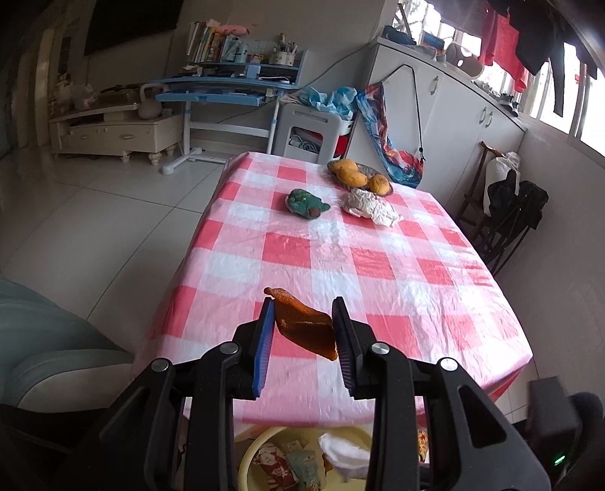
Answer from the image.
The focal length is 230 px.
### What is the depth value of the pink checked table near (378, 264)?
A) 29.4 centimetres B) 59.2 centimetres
A

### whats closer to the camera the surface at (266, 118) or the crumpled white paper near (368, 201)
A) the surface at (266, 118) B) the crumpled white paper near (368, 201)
B

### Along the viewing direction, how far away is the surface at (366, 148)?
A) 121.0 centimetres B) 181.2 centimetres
A

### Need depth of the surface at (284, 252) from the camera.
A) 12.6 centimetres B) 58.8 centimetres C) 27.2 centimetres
C

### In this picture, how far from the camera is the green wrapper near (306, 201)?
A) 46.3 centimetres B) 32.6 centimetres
B

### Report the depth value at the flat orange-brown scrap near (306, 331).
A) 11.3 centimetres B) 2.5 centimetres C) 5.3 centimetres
A

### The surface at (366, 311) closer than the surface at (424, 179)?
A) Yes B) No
A

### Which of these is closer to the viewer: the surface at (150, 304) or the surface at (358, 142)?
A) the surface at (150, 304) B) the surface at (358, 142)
A

